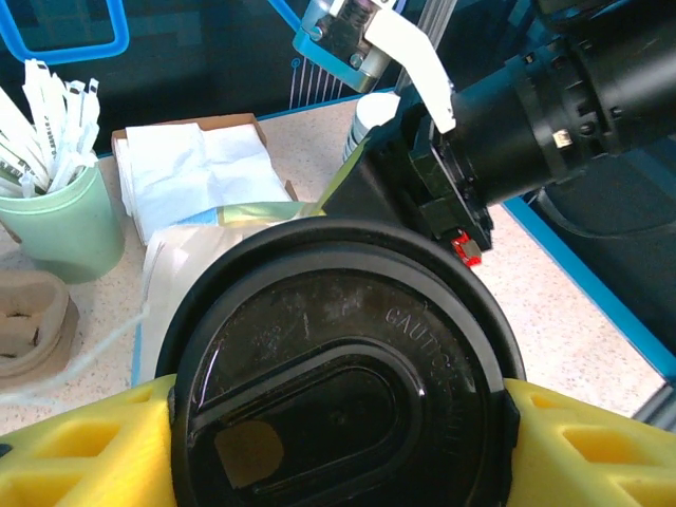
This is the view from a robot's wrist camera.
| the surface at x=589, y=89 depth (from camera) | 15.4 cm |
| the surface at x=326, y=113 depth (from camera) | 78.3 cm |
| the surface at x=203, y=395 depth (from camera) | 8.1 cm |
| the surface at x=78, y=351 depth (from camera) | 46.1 cm |
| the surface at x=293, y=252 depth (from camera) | 8.5 cm |
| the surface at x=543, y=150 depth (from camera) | 16.7 cm |
